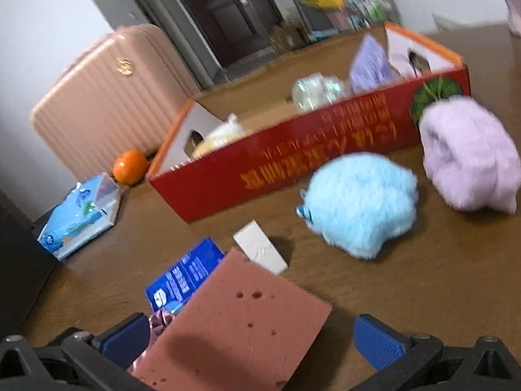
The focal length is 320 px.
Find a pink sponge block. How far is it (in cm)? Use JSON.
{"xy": [248, 327], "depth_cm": 16.0}
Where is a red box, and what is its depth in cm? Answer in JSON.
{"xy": [288, 146], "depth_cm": 26.4}
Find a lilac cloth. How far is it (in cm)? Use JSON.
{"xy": [471, 159], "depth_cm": 15.2}
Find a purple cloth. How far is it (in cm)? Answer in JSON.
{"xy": [370, 71], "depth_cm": 25.7}
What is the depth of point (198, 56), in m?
3.42
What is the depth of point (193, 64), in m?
3.35
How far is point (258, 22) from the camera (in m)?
3.69
